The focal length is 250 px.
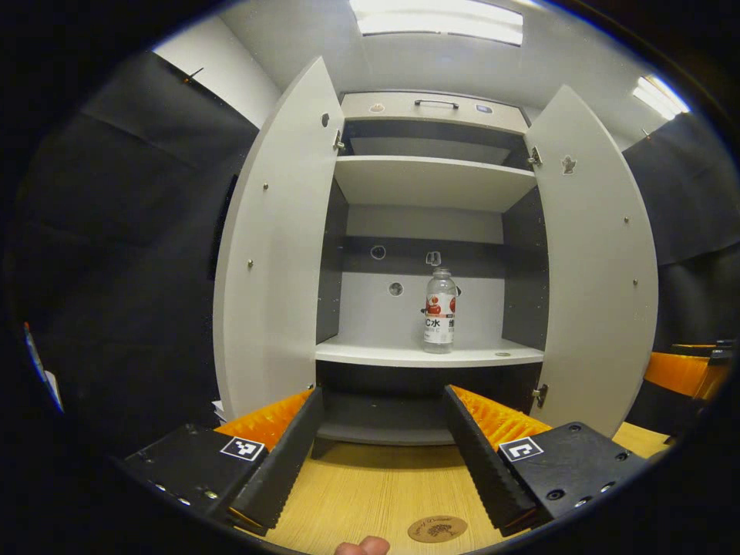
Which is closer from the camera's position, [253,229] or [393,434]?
[253,229]

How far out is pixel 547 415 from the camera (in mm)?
298

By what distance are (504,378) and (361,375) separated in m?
0.390

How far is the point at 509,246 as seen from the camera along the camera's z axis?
60.3 centimetres

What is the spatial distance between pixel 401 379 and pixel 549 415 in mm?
408

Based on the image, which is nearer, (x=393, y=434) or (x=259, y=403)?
(x=259, y=403)

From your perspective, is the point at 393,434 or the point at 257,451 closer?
the point at 257,451

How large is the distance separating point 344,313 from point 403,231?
0.305m

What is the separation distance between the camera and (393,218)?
0.674 metres

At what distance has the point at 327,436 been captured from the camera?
37.7 centimetres

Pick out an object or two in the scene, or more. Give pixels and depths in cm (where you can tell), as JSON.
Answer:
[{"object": "wooden table", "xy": [371, 493]}, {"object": "round coaster", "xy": [437, 529]}, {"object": "bottle", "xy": [439, 311], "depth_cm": 46.0}, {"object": "cabinet", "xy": [432, 181], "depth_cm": 52.5}]

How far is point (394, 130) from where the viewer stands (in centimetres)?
52.5

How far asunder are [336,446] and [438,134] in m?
0.930

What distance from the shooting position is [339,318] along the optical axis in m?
0.675

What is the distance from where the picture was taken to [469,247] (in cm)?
65.0

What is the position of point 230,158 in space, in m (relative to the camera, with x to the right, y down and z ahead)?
(-0.614, -0.585, 0.830)

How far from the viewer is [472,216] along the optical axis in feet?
2.144

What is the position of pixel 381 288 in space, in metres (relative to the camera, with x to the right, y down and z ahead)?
(0.030, 0.035, 0.669)
